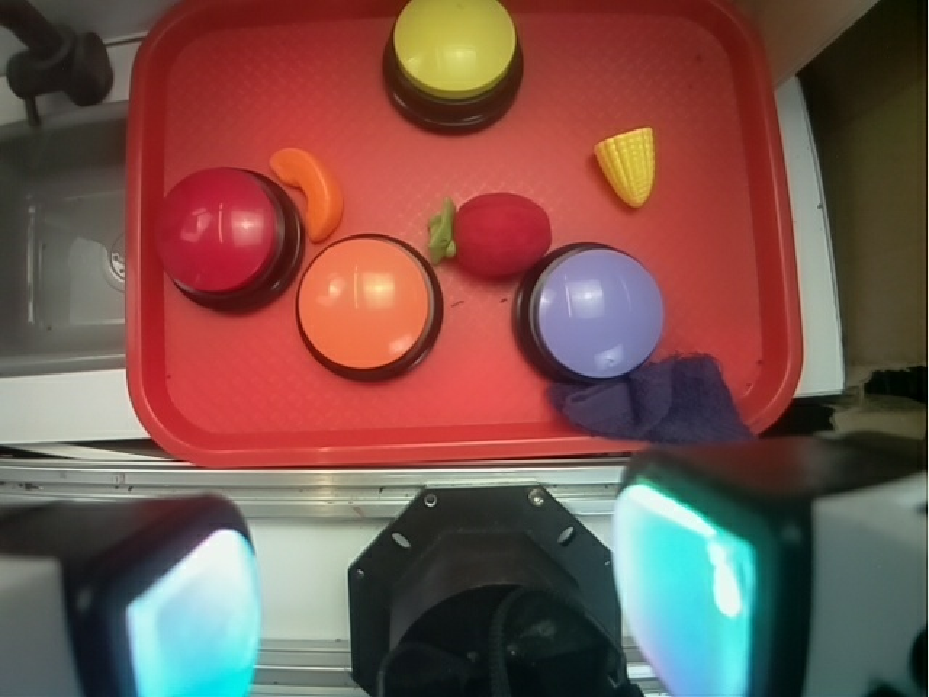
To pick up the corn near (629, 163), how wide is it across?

3.0 cm

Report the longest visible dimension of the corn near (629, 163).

4.2 cm

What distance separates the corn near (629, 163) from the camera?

27.7 cm

